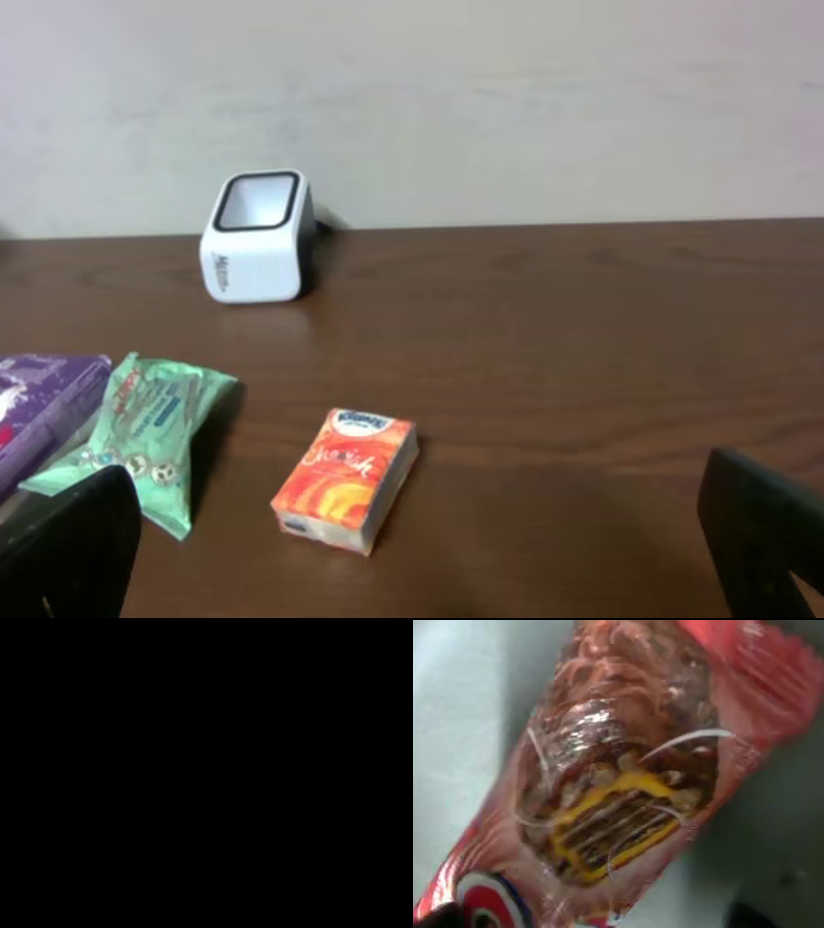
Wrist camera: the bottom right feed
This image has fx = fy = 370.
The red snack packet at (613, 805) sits 4 cm from the gripper's fingertips.
